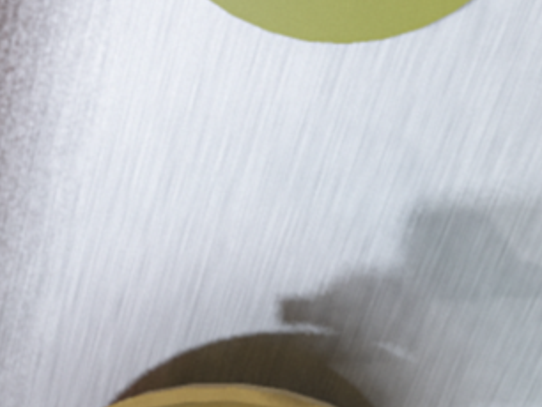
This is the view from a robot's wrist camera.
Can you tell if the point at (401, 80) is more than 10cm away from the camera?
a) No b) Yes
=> b)
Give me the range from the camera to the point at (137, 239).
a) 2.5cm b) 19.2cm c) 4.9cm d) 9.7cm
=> b)
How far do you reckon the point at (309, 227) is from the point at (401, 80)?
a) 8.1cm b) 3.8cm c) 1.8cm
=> b)
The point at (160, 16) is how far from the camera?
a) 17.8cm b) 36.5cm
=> a)
